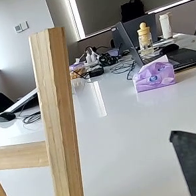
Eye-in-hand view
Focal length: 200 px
> Looking at the purple tissue pack at [154, 75], how wide is it?
around 3.3 inches
